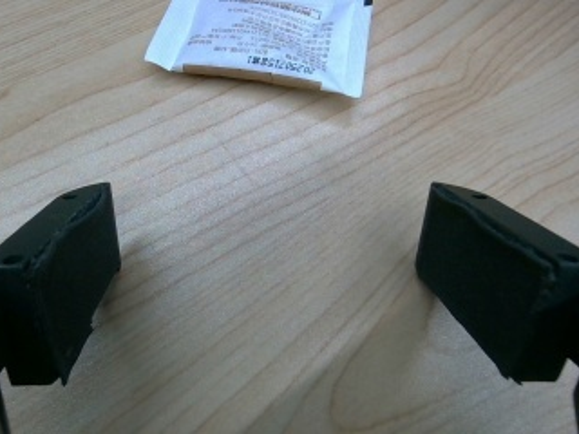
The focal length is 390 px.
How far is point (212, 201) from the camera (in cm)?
11.1
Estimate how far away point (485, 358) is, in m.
0.095
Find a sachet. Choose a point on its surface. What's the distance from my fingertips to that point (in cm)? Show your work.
Where the fingertips would meet: pixel (259, 200), depth ≈ 10.8 cm
Sachet: pixel (266, 42), depth ≈ 12.7 cm
Ahead = object depth - fingertip depth = 12.7 - 10.8 = 1.9 cm
Right of the fingertips ≈ 0.3 cm
Down from the fingertips ≈ -5.2 cm
Straight-line distance = sqrt(ahead^2 + right^2 + down^2) = sqrt(1.9^2 + 0.3^2 + (-5.2)^2) = 5.5 cm
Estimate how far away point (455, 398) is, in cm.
9.1
